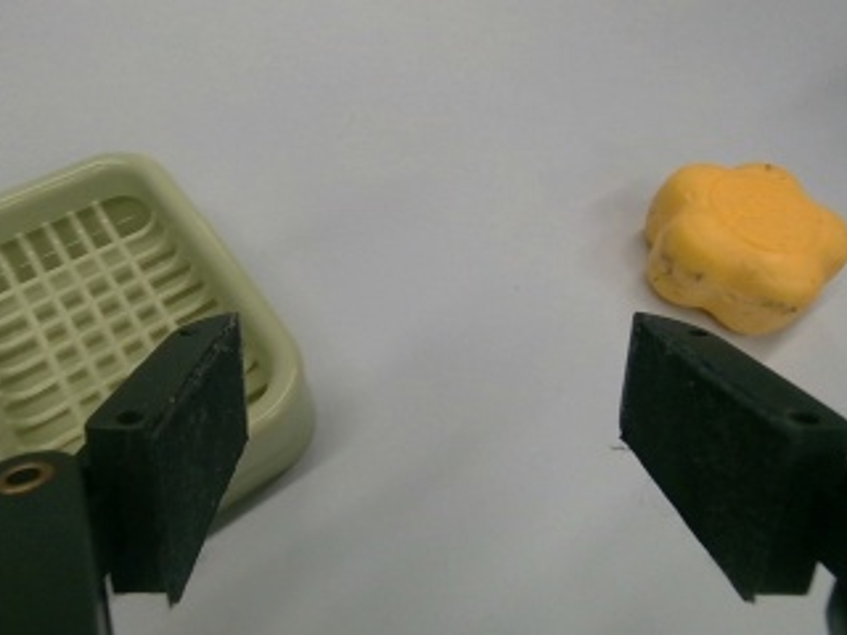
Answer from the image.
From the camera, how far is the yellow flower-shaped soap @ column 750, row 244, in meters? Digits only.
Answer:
0.182
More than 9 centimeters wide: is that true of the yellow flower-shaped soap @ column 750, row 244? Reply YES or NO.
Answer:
NO
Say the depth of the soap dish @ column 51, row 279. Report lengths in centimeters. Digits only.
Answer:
18.7
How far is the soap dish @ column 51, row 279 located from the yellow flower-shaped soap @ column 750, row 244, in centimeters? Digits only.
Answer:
22.7
